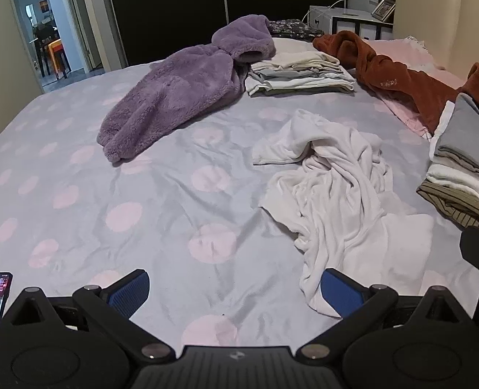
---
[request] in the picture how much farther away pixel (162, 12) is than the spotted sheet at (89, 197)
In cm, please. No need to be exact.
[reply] by 115 centimetres
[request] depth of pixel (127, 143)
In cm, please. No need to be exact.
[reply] Pixel (127, 143) sits about 56 centimetres away.
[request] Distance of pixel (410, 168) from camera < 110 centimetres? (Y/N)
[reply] Y
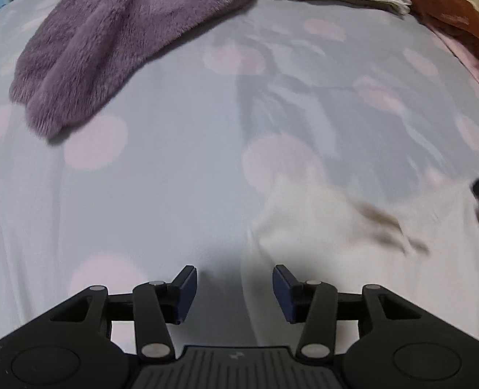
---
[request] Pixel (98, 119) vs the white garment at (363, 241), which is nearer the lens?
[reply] The white garment at (363, 241) is nearer.
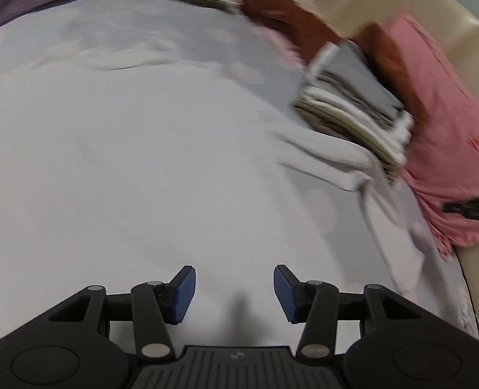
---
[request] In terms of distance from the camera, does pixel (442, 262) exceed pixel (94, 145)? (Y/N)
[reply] Y
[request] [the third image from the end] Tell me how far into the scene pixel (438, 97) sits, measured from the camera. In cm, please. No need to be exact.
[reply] The camera is 54 centimetres from pixel (438, 97).
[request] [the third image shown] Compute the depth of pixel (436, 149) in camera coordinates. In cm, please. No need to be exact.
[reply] Somewhere near 56 centimetres.
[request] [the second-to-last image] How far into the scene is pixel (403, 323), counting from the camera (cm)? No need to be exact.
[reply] Maybe 6 centimetres.
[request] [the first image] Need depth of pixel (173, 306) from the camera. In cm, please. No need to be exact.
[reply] Its depth is about 34 centimetres.
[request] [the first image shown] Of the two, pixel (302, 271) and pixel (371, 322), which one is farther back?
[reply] Pixel (302, 271) lies farther out.
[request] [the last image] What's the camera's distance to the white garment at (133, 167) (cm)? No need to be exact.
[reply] 27 centimetres, roughly.
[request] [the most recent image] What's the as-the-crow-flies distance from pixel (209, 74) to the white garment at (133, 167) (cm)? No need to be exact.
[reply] That's roughly 25 centimetres.
